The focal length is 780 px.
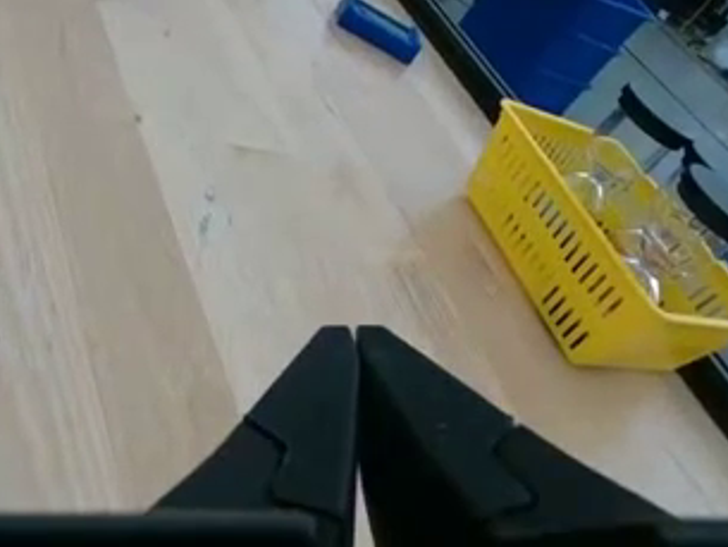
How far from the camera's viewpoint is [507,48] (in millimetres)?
2924

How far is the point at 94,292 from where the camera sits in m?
0.253

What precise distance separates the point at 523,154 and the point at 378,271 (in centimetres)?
11.7

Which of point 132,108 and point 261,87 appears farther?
point 261,87

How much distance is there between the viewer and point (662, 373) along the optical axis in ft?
1.478

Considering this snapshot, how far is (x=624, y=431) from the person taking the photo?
0.389m

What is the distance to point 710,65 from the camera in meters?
4.388

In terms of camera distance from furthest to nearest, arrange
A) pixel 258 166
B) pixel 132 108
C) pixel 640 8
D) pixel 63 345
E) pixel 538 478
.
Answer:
pixel 640 8, pixel 258 166, pixel 132 108, pixel 63 345, pixel 538 478

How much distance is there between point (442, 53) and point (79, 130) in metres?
0.367

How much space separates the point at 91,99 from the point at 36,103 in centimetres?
2.8

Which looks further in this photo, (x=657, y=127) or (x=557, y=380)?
(x=657, y=127)

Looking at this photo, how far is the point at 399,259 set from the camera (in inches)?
14.81

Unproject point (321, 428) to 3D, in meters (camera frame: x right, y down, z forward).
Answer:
(-0.004, 0.014, 0.074)

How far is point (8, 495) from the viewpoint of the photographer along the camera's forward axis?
0.194m

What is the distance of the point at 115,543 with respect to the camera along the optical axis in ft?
0.113

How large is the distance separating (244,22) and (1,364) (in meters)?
0.298

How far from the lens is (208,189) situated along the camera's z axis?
1.068 ft

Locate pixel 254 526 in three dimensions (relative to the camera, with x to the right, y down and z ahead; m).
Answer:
(-0.005, 0.011, 0.035)

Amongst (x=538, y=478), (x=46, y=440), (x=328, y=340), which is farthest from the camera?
(x=46, y=440)

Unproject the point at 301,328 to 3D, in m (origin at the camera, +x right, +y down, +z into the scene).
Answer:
(-0.025, 0.021, 0.303)

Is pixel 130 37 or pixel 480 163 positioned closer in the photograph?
pixel 130 37

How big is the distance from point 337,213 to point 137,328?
14.1cm

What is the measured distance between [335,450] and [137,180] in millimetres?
254
